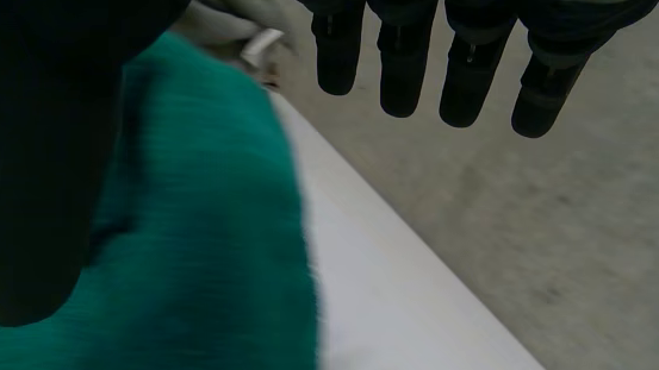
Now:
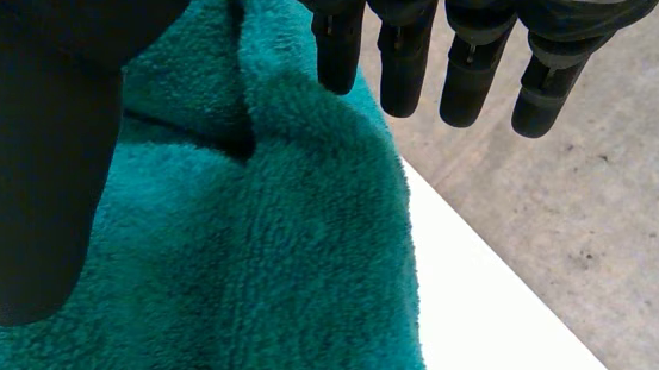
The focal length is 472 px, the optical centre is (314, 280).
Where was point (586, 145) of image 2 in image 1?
[548, 188]
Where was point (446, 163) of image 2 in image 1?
[420, 202]
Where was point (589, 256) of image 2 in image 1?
[553, 292]
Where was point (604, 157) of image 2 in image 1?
[565, 200]
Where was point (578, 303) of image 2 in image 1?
[545, 336]
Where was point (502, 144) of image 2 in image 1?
[472, 185]
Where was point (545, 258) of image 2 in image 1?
[513, 293]
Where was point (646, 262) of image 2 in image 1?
[605, 298]
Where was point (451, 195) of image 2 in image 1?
[424, 232]
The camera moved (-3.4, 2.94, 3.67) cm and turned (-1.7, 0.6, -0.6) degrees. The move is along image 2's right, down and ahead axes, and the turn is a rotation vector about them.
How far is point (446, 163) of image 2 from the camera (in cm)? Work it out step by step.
Same point in image 1: (420, 202)
Lens distortion: small
Corrected for the turn = (420, 202) rotated by (1.7, -0.6, 0.6) degrees = (416, 189)
Shift in x = 416 - 446 = -30 px
Pixels from centre = 416 - 314 = 102 px
Depth = (focal length · move right - pixels from centre · move ahead) / shift = (472 · (-3.4) - 102 · 3.67) / (-30) = (-1604.8 - 374.34) / (-30) = -1979.14 / (-30) = 66.0 cm
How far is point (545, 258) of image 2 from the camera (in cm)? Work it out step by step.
Same point in image 1: (513, 293)
Lens distortion: small
Corrected for the turn = (513, 293) rotated by (1.7, -0.6, 0.6) degrees = (507, 281)
Shift in x = 507 - 545 = -38 px
Pixels from centre = 507 - 314 = 193 px
Depth = (focal length · move right - pixels from centre · move ahead) / shift = (472 · (-3.4) - 193 · 3.67) / (-38) = (-1604.8 - 708.31) / (-38) = -2313.11 / (-38) = 60.9 cm
